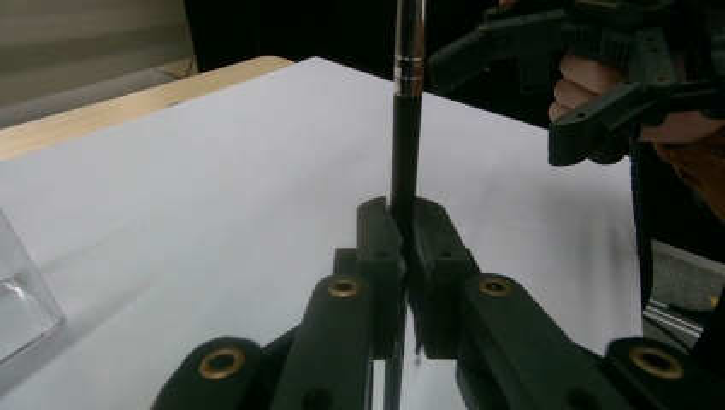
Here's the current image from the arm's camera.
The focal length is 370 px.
* **true distance point (315, 62) to point (245, 115):** 22.6 cm
* **point (236, 327)-to-point (166, 178) depth gap:** 10.2 cm
* **point (315, 62) depth:** 60.6 cm
* **camera-to-point (147, 33) distance:** 150.1 cm
* **viewer distance to point (477, 381):** 7.0 cm
* **point (245, 115) depth value:** 43.1 cm
* **camera-to-point (347, 101) distance:** 49.7 cm
